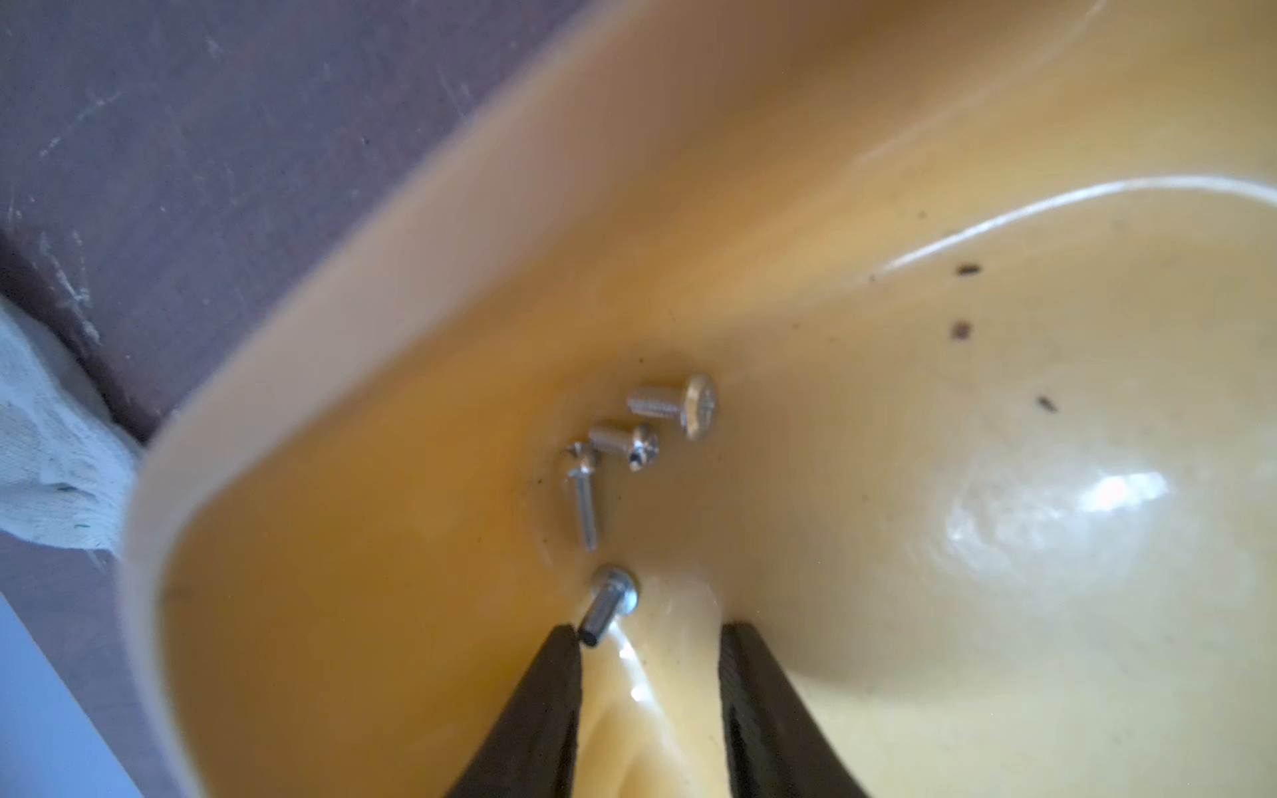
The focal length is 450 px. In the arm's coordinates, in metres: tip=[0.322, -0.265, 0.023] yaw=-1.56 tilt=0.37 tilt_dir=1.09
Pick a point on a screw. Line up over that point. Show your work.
Screw: at (614, 602)
Spot straight below the gripper: (653, 623)
Offset right in the image ≈ -0.008 m
Offset up in the image ≈ 0.005 m
Image right, in the arm's axes = (cos(yaw), sin(yaw)) = (cos(-1.56), sin(-1.56)) = (0.011, -1.000)
Image up, in the arm's axes = (-sin(yaw), cos(yaw)) = (1.000, 0.011)
Move = offset right * image right + offset up * image up = -0.008 * (0.011, -1.000) + 0.005 * (1.000, 0.011) = (0.005, 0.008) m
Target = tip + move = (0.322, -0.265) + (0.005, 0.008) = (0.327, -0.257) m
Distance to move = sqrt(0.005^2 + 0.008^2) = 0.009 m
Lined up to begin with (within 0.02 m)? 0.009 < 0.02, so yes
